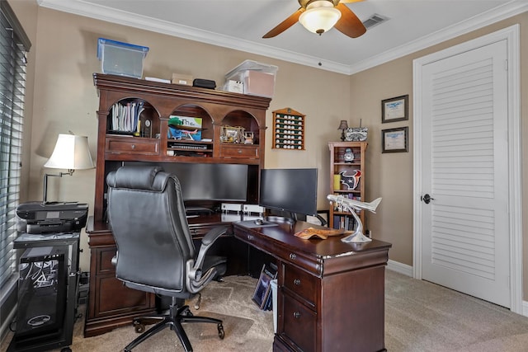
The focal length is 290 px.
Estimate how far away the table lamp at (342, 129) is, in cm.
377.9
